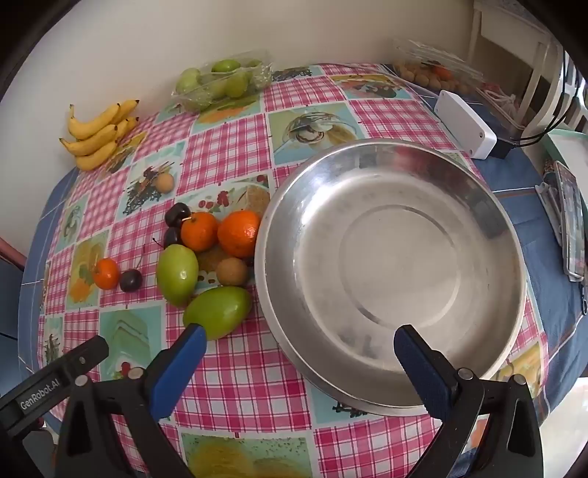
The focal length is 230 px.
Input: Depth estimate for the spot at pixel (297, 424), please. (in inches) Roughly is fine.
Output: 5 inches.
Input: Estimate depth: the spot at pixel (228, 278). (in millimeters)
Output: 173 millimeters.
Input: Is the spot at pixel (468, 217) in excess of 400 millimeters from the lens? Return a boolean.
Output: False
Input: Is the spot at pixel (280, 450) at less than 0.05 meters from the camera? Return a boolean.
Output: False
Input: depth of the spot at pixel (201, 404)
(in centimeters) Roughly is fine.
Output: 15 centimeters.
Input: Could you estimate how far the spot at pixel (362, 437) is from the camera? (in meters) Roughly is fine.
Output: 0.13 meters.
